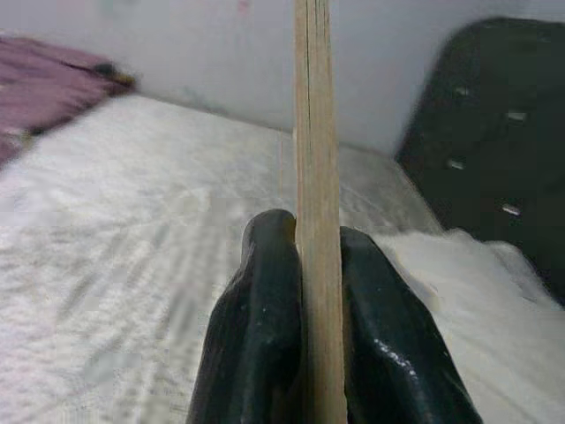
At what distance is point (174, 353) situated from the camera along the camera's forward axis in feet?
1.633

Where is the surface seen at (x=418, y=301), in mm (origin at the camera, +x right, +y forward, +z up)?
(25, 65, -17)

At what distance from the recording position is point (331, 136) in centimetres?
8.1

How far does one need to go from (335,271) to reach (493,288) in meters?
0.565

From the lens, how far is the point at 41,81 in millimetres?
1121

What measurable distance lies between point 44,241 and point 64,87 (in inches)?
28.59

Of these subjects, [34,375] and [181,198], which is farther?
[181,198]

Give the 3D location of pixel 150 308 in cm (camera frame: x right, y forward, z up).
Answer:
(-20.4, 55.3, -15.1)

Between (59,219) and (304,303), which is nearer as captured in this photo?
(304,303)

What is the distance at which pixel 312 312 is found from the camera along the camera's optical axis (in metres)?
0.068

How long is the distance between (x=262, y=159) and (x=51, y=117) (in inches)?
22.99

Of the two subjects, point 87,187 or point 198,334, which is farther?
point 87,187

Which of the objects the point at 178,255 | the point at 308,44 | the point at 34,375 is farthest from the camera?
the point at 178,255

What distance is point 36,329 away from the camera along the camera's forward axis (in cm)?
48.0

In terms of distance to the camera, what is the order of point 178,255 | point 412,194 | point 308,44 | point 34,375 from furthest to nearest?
point 412,194
point 178,255
point 34,375
point 308,44

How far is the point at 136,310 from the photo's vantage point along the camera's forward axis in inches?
21.39

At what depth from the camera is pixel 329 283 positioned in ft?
0.224

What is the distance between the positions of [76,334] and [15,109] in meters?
0.739

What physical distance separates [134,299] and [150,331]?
0.069 meters

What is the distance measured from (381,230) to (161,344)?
2.052ft

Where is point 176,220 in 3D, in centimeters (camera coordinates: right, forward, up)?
(-22.5, 75.8, -2.1)

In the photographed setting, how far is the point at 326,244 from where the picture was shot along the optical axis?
0.070 metres

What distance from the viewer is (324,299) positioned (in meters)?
0.067
